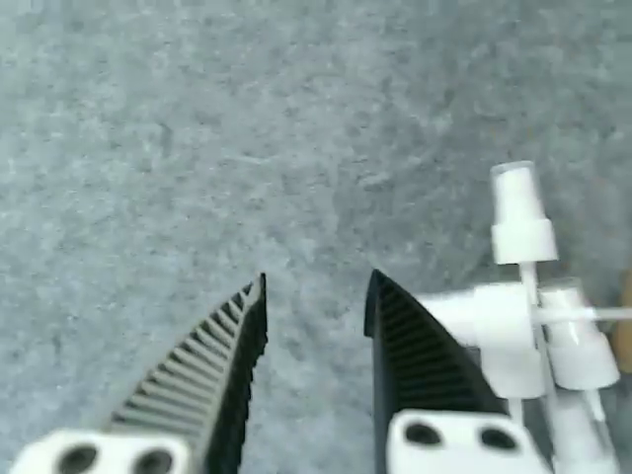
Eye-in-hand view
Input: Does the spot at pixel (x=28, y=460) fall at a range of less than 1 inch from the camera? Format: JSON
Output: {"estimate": false}
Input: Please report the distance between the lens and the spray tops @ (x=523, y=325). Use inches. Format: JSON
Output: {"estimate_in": 6.8}
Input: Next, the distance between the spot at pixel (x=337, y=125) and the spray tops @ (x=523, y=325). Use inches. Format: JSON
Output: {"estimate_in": 4.3}
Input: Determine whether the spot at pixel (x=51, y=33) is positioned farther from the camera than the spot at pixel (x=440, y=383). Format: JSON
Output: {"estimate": true}
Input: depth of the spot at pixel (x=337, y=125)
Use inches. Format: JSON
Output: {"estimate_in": 7.5}
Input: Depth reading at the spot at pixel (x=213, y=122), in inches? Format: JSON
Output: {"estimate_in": 7.7}
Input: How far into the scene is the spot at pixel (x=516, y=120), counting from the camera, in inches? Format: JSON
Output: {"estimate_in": 7.4}
